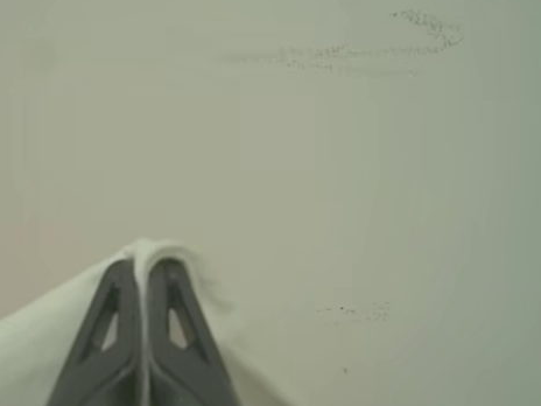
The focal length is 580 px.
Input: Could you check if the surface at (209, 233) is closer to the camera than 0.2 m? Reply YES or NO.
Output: NO
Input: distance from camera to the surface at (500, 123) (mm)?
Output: 272 mm
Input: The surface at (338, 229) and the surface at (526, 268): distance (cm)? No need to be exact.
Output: 8 cm
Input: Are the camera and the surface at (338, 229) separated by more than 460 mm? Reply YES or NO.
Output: NO
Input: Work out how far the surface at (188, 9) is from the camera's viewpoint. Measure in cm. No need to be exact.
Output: 26 cm
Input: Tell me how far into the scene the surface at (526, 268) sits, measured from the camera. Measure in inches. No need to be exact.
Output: 11 in
